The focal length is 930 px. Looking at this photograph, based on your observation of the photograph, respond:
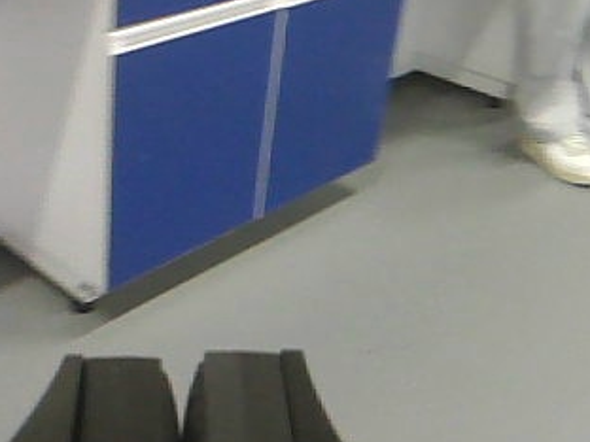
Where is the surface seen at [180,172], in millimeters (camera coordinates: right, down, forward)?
(-196, -82, 1584)

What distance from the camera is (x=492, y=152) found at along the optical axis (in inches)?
94.87

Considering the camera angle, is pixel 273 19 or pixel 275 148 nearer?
pixel 273 19

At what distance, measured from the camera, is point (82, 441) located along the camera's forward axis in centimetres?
9.5

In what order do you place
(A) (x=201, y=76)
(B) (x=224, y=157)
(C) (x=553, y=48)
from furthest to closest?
(C) (x=553, y=48) → (B) (x=224, y=157) → (A) (x=201, y=76)

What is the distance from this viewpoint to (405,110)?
2595 millimetres

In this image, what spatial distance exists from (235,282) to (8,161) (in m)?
0.481

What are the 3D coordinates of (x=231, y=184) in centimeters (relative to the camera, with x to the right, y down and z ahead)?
(-11.6, -6.7, 170.8)

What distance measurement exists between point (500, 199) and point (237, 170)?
73.3cm

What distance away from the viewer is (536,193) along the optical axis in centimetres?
222.1

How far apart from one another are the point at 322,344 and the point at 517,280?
1.532ft

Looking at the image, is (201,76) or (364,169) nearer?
(201,76)

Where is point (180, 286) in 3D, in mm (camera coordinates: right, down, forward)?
(-215, 124, 1746)

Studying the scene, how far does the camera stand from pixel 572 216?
2140 millimetres

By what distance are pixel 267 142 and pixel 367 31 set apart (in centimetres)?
31.9

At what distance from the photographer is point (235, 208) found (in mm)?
1749

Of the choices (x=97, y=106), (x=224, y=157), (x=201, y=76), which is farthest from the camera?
(x=224, y=157)

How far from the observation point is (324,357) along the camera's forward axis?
1596 millimetres

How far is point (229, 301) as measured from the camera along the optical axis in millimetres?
1717

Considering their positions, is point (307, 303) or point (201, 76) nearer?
point (201, 76)

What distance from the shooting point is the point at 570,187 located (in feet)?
7.405

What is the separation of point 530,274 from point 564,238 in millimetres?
186

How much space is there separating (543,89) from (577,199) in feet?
0.895
